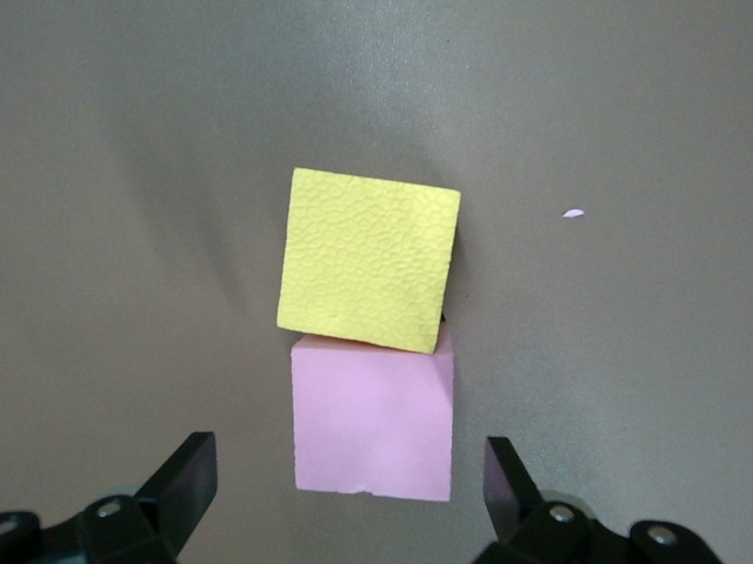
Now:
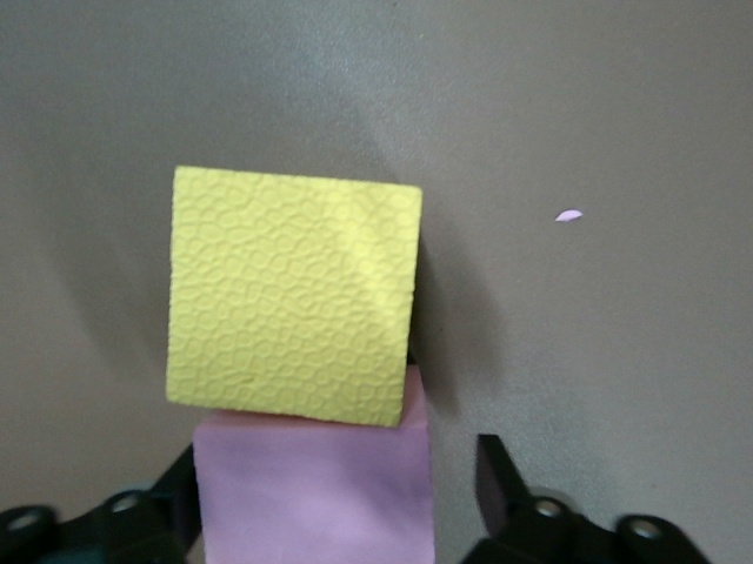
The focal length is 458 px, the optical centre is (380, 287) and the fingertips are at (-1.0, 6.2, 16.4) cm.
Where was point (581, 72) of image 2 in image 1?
[592, 100]
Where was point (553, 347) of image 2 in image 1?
[553, 315]
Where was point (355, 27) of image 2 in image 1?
[416, 57]
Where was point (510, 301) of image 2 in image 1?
[521, 277]
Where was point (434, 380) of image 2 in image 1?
[459, 333]
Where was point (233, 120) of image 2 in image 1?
[317, 125]
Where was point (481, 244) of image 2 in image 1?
[503, 232]
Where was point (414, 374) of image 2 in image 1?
[444, 327]
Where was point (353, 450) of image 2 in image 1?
[401, 370]
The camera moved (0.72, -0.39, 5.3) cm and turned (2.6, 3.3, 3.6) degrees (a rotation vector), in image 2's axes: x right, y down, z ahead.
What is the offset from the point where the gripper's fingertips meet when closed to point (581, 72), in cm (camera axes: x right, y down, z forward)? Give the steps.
Same point in image 1: (592, 100)
Lens distortion: small
Corrected for the turn = (592, 100) rotated by (-2.6, -3.3, -3.6) degrees = (547, 116)
Parallax in y = 116 − 72 = 44 px
Pixels from centre = 116 − 287 = -171 px
Depth = (focal length × move down − pixels from centre × move ahead) ÷ parallax = (458 × (-0.39) − (-171) × 5.3) ÷ 44 = (-178.62 − (-906.3)) ÷ 44 = 727.68 ÷ 44 = 16.5 cm
Right of the camera ≈ 7.4 cm
Down from the camera ≈ -7.8 cm
Offset = (right, down, depth) − fingertips = (7.4, -7.8, 16.5) − (-1.0, 6.2, 16.4) = (8.4, -14.0, 0.1) cm
Between the fingers? no
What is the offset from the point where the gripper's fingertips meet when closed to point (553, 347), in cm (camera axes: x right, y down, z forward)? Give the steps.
Same point in image 1: (553, 315)
Lens distortion: small
Corrected for the turn = (553, 315) rotated by (-2.6, -3.3, -3.6) degrees = (526, 325)
Parallax in x = 526 − 553 = -27 px
Pixels from centre = 526 − 380 = 146 px
Depth = (focal length × move right − pixels from centre × move ahead) ÷ parallax = (458 × 0.72 − 146 × 5.3) ÷ (-27) = (329.76 − 773.8) ÷ (-27) = -444.04 ÷ (-27) = 16.4 cm
Right of the camera = (x − centre x) × depth ÷ focal length = (553 − 380) × 16.4 ÷ 458 = 6.2 cm
Down from the camera = (y − centre y) × depth ÷ focal length = (347 − 287) × 16.4 ÷ 458 = 2.1 cm
Offset = (right, down, depth) − fingertips = (6.2, 2.1, 16.4) − (-1.0, 6.2, 16.4) = (7.2, -4.1, 0.0) cm
Between the fingers? no
